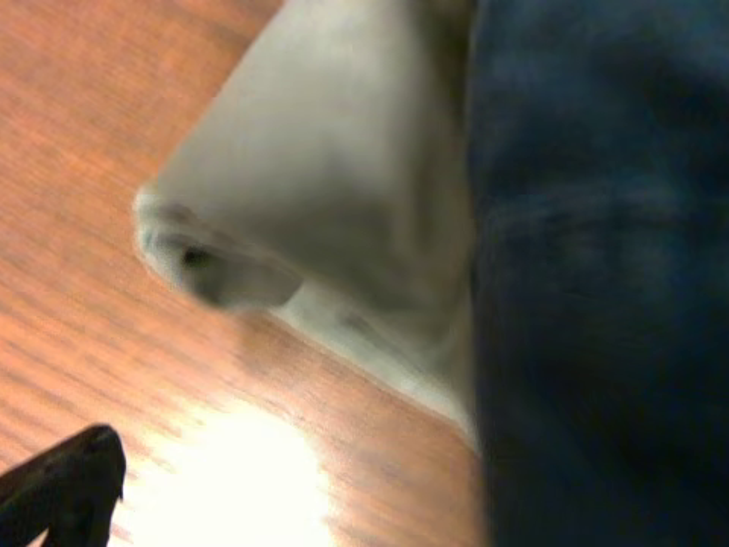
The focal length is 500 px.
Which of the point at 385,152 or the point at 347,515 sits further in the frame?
the point at 347,515

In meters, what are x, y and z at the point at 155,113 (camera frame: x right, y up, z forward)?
(-0.072, 0.056, 0.169)

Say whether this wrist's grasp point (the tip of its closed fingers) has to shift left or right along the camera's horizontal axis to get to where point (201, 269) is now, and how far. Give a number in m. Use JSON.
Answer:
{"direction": "left", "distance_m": 0.041}

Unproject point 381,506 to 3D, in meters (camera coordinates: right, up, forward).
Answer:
(0.006, -0.081, 0.170)

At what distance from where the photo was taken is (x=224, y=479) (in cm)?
16.8

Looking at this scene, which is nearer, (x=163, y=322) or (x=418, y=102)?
(x=418, y=102)

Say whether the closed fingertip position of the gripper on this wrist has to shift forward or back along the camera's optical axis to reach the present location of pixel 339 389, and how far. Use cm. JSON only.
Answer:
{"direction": "forward", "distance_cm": 7.5}

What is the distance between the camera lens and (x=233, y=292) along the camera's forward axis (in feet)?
0.442

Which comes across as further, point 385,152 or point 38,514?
point 385,152

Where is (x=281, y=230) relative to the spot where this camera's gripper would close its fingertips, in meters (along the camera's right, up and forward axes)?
(-0.018, 0.045, 0.030)

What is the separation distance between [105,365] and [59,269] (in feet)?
0.120

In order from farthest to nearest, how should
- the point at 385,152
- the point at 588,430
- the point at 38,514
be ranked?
1. the point at 385,152
2. the point at 588,430
3. the point at 38,514

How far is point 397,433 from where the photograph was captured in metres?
0.171

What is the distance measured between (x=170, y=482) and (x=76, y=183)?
10.8cm

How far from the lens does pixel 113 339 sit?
167 millimetres

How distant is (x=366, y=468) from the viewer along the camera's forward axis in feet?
0.559

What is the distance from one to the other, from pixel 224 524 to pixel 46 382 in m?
0.078

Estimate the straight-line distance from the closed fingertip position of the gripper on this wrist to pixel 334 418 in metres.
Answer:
0.077

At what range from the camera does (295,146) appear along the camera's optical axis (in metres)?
0.126

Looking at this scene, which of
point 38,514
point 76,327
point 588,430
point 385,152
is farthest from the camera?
point 76,327

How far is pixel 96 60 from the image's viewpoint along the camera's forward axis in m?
0.168

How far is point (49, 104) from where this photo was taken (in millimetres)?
167

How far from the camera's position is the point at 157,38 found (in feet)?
0.555

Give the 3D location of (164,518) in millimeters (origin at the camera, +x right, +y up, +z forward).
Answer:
(-69, -84, 167)

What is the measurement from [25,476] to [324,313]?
8.6 cm

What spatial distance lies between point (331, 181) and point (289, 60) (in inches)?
1.35

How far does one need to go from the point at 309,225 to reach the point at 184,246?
0.033 meters
